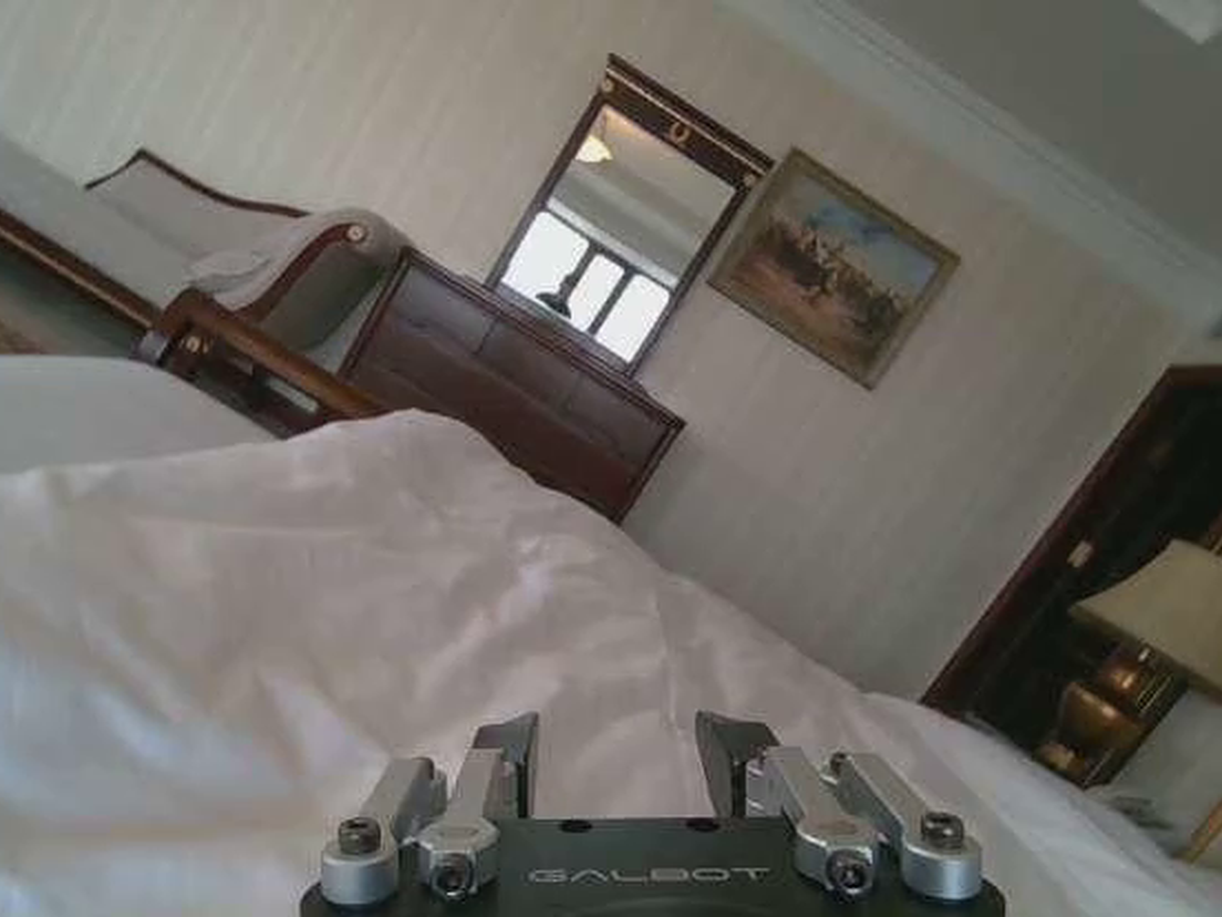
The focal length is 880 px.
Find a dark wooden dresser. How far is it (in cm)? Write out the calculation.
Location: (446, 344)
Opposite edges: (370, 312), (656, 463)
Size in pixels = √((656 − 370)² + (463 − 312)²) = 323 px
True size ≈ 112.6 cm
Depth = focal length × true size ÷ size in pixels = 880 × 112.6 ÷ 323 = 306.8 cm
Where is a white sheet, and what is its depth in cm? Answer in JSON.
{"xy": [140, 670], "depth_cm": 38.2}
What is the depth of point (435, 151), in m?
3.363
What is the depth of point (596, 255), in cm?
342.7
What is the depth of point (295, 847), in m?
0.356
